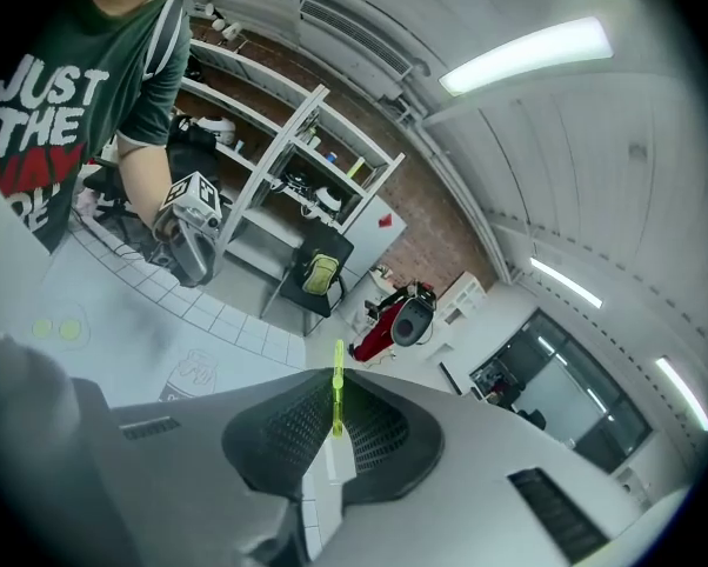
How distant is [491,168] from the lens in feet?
5.787

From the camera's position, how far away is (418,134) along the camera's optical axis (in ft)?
5.655

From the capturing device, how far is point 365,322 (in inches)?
103.05

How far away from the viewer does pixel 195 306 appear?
34.6 centimetres

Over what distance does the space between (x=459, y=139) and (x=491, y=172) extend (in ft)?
2.001

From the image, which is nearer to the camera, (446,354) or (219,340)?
(219,340)

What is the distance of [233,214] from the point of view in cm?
144.8

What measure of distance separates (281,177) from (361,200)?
0.846 meters

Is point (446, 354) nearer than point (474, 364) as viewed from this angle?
No

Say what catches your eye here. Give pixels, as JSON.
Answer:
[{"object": "stick", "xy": [336, 388]}]

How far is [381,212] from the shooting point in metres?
1.839

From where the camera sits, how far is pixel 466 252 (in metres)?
3.141

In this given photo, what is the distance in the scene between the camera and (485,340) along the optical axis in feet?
11.258

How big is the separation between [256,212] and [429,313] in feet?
6.811

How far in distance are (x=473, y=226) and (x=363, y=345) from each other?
109.20 inches

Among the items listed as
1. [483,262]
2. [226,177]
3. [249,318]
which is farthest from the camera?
[483,262]

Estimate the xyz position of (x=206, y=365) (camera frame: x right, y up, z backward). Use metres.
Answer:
(-0.300, -0.171, -0.278)

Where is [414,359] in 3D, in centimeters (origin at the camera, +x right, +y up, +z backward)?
(118.8, -147.7, -323.9)
